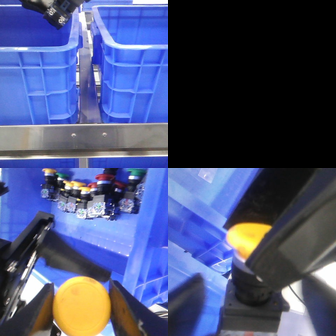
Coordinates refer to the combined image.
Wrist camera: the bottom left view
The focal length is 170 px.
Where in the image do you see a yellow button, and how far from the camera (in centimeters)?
(82, 305), 9.6 centimeters

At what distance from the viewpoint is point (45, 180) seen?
516 mm

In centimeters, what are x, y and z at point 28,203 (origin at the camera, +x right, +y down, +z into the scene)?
(-16.4, -14.2, 50.4)

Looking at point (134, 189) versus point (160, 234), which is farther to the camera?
point (134, 189)

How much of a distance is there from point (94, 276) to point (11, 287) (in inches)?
3.01

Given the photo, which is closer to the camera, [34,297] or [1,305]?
[34,297]

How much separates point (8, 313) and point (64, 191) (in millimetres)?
392

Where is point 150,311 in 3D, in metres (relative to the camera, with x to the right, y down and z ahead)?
(0.028, 0.025, 0.075)

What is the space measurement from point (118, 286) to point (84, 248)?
348mm

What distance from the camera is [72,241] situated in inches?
19.07

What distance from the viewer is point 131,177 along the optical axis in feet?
0.996

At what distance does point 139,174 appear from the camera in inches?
11.70

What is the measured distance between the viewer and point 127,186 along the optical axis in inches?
12.75

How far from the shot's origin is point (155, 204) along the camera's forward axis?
15.5 cm

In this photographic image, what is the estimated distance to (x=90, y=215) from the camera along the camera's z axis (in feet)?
1.294

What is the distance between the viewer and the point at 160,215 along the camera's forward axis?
16.2 centimetres

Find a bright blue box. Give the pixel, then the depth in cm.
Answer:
(149, 255), 17.2 cm

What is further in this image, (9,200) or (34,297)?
(9,200)

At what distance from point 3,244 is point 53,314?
0.306ft
